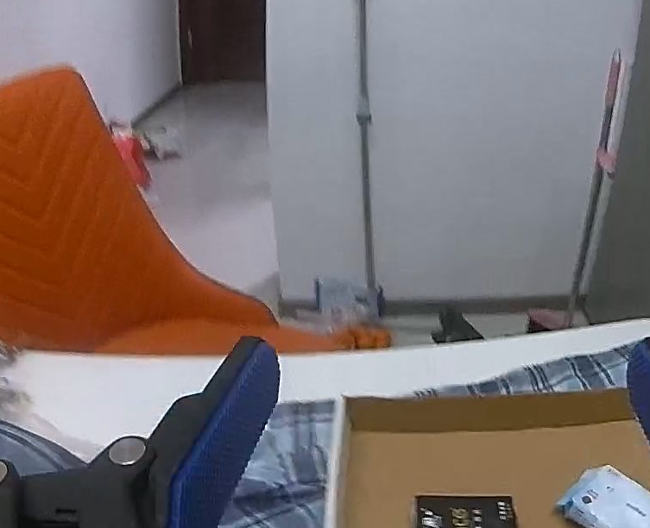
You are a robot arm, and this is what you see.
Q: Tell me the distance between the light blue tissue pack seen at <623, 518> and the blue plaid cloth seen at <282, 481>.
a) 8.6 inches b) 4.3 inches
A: a) 8.6 inches
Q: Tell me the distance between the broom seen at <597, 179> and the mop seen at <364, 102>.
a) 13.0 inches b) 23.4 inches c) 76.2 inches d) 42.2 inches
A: b) 23.4 inches
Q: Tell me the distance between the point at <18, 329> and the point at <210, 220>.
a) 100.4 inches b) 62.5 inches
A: b) 62.5 inches
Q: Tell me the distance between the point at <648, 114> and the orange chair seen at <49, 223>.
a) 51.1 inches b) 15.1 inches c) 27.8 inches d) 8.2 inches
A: a) 51.1 inches
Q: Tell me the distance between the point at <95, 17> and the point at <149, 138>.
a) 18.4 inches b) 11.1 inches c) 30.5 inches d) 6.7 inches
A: c) 30.5 inches
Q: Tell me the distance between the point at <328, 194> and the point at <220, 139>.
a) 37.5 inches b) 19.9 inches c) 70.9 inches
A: c) 70.9 inches
